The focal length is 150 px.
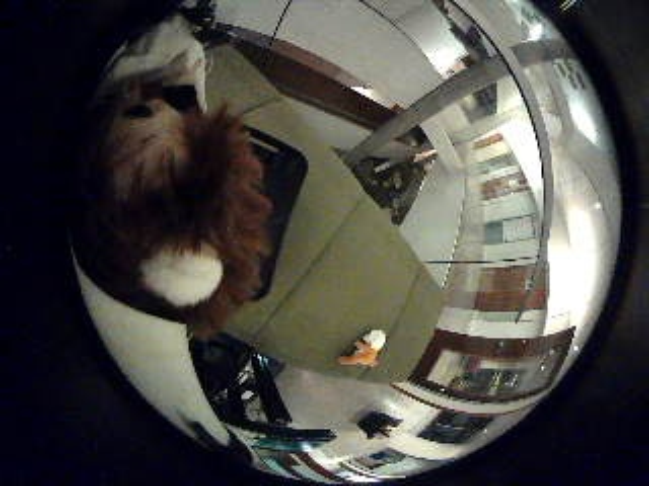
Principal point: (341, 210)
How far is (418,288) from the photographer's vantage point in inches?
30.33

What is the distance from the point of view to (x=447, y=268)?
214.4 cm

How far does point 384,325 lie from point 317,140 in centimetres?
88.6

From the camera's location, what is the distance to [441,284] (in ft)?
6.567

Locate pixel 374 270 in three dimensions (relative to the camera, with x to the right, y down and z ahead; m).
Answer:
(0.130, 0.278, 0.621)

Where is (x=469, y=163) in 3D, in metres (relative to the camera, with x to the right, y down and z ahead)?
(4.327, -1.484, 4.184)

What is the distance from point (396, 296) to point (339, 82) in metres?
5.606

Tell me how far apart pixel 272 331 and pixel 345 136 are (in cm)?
534.9

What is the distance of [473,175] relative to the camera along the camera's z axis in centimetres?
362.1

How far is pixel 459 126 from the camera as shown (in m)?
4.371

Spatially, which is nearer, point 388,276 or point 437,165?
point 388,276

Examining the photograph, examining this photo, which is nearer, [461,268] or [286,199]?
[286,199]

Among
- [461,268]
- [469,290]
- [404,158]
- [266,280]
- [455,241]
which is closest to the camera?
[266,280]

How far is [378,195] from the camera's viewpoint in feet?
17.641

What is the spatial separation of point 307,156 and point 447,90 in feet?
14.848

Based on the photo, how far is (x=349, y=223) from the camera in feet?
1.971

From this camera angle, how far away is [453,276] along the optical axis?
194.4cm

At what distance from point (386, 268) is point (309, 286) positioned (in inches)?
14.51

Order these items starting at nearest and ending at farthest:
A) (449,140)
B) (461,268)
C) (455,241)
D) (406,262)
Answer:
(406,262), (461,268), (455,241), (449,140)

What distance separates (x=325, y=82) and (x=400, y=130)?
2.830m

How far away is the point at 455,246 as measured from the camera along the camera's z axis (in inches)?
95.25

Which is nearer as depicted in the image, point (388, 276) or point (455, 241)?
point (388, 276)

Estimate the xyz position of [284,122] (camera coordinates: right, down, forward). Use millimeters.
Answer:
(-232, -328, 528)
